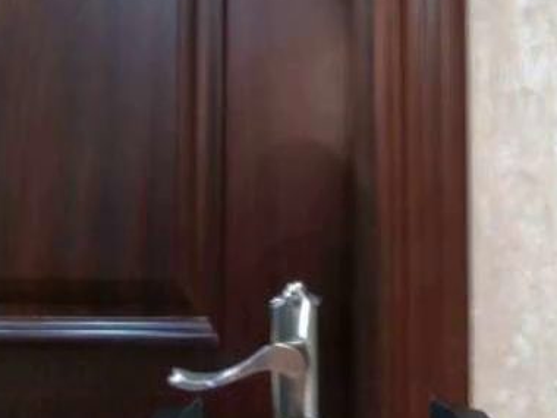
Question: Please report the distance between the lens and the door handle at column 279, row 360. In cm, please.
Answer: 39.2

Question: Tell me the distance from the camera to the surface at column 406, row 27. In cm, please.
Answer: 34.2

Question: Checking: how far is the door handle at column 279, row 360 from the surface at column 295, row 172, in cm?
Answer: 13.6

Question: Range to the surface at column 91, row 141, in cm?
Answer: 47.3

Question: distance from camera to the surface at column 76, row 138, in cm?
Answer: 47.4

